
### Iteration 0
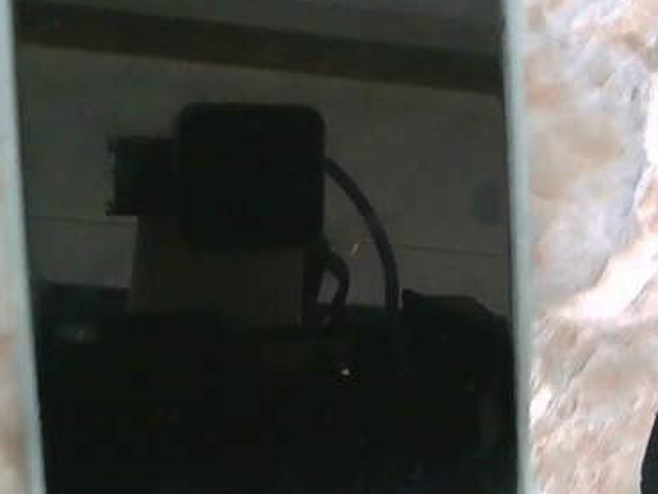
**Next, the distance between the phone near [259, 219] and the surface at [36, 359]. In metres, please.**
0.036 m.


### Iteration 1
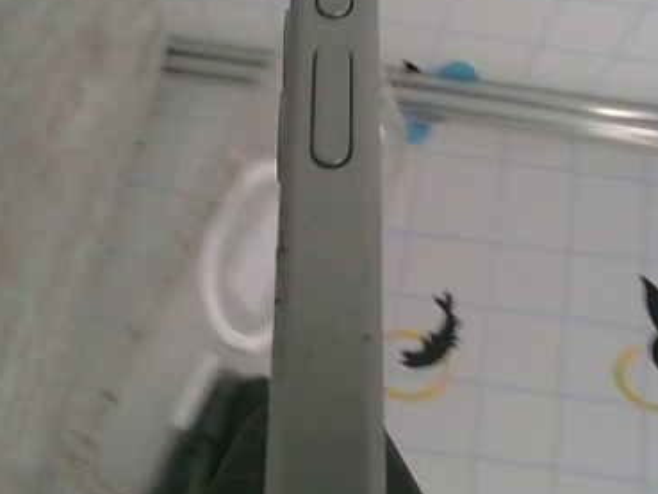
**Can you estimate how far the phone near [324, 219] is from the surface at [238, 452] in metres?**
0.029 m.

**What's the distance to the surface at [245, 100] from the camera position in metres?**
0.767 m.

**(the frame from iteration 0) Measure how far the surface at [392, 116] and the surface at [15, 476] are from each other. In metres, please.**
0.079 m.

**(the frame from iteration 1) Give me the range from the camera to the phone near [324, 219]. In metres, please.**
0.068 m.

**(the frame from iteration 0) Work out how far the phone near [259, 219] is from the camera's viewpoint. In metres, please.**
0.098 m.

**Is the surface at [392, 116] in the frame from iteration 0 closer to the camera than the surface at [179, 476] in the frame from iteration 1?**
Yes.

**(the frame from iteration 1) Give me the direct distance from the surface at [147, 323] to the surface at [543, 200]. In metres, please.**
0.641 m.

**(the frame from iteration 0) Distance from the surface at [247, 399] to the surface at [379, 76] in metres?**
0.050 m.

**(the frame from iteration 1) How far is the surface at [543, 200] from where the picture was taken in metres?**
0.736 m.

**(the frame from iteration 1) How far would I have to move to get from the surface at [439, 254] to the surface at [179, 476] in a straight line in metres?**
0.560 m.

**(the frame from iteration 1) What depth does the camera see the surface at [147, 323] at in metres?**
0.155 m.

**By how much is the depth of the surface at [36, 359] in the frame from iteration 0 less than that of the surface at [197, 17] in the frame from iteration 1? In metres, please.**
0.620 m.

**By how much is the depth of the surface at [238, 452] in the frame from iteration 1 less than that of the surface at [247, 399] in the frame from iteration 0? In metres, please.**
0.021 m.

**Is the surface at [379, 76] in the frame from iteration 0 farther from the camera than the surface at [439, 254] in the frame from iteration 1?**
No.

